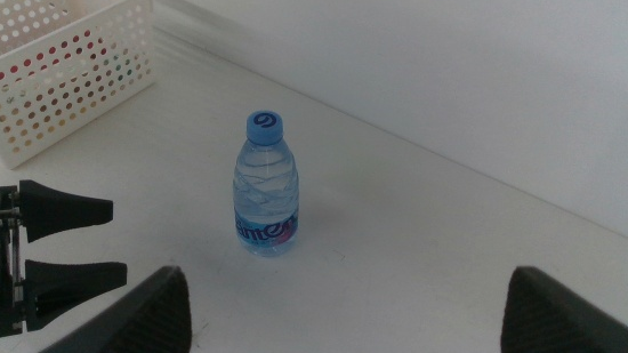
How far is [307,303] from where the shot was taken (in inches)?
20.03

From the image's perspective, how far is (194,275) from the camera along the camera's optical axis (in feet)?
1.708

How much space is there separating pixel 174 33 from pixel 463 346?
622 millimetres

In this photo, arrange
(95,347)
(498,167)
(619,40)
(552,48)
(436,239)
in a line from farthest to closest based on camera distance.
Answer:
(498,167)
(436,239)
(552,48)
(619,40)
(95,347)

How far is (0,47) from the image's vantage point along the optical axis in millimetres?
687

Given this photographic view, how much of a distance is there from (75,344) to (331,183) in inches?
21.52

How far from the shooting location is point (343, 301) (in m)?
0.514

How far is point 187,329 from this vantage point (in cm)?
11.8

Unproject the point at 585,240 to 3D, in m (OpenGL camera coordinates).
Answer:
(0.309, -0.073, -0.593)

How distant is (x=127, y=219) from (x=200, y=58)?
32.6 cm

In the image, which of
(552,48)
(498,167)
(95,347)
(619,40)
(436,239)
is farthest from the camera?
(498,167)

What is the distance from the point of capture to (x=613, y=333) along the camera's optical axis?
0.086 meters

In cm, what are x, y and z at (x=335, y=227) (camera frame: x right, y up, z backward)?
(2.4, -5.8, -57.9)

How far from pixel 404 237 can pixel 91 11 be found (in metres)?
0.538

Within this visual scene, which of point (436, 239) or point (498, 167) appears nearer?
point (436, 239)

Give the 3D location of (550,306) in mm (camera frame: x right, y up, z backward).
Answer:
(44, -24, -96)

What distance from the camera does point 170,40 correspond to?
2.710ft

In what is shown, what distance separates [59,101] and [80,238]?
0.173m

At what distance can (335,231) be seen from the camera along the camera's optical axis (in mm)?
575

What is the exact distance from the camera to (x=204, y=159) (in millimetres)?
639

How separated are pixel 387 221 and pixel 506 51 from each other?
0.222m

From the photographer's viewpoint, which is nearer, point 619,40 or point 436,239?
point 619,40

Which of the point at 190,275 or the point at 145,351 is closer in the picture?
the point at 145,351
